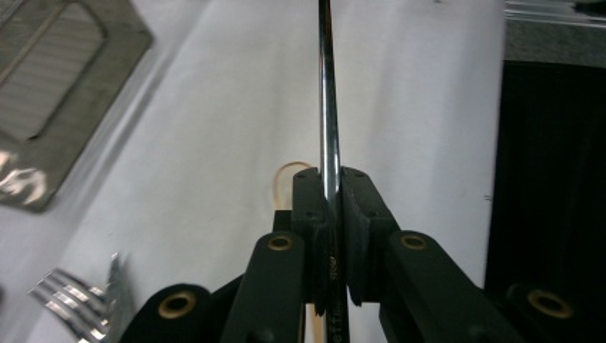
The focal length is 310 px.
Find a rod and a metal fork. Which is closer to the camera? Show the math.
Rod: pixel (335, 319), depth ≈ 8.5 cm
Metal fork: pixel (93, 310), depth ≈ 16.0 cm
Depths: 8.5 < 16.0
Answer: rod
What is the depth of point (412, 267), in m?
0.062
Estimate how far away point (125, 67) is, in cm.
21.5
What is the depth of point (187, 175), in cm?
18.8
